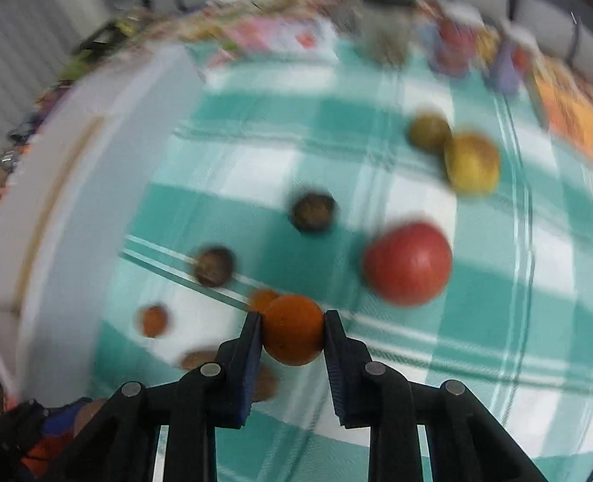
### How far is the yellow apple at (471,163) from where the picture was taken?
approximately 18.9 centimetres

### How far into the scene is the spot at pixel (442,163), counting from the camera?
approximately 24.4 centimetres

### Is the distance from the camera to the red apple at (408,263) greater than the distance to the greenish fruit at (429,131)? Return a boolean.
false

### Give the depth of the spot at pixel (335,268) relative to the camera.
approximately 22.1 centimetres

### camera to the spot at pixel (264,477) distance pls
approximately 15.8 centimetres

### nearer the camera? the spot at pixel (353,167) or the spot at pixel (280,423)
the spot at pixel (280,423)

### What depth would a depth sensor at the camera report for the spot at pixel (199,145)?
approximately 30.4 centimetres

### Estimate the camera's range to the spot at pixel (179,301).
approximately 23.1 centimetres

